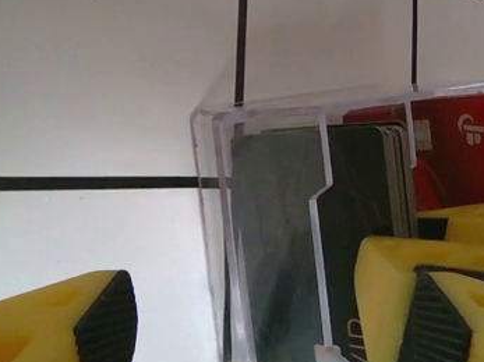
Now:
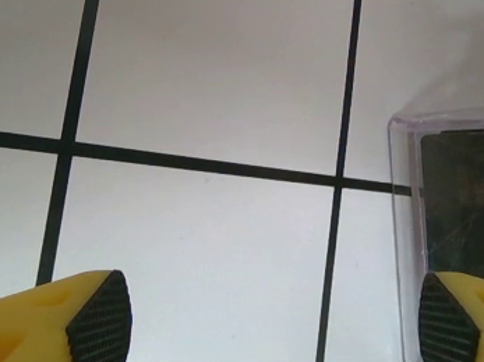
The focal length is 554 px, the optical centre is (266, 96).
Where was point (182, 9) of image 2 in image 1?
[35, 21]
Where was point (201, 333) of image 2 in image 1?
hidden
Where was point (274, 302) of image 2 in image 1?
[170, 313]
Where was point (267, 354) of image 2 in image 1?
out of view
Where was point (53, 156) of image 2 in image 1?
out of view
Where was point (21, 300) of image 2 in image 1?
on the gripper
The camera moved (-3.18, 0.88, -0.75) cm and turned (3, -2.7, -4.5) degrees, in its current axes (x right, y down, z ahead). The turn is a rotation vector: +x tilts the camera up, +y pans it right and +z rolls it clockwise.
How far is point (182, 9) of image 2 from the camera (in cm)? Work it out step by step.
In image 1: (35, 21)
Lens distortion: small
Without the rotation = (35, 21) rotated by (-3, 2.7, 4.5) degrees = (72, 35)
Parallax in x = 72 − 182 = -110 px
Pixels from centre = 72 − 266 = -194 px
Depth = (focal length × move right − pixels from centre × move ahead) / parallax = (554 × (-3.18) − (-194) × (-0.75)) / (-110) = (-1761.72 − 145.5) / (-110) = -1907.22 / (-110) = 17.3 cm
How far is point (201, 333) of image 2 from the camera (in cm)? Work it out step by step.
In image 1: hidden, so can't triangulate
Estimated depth ≈ 17.0 cm
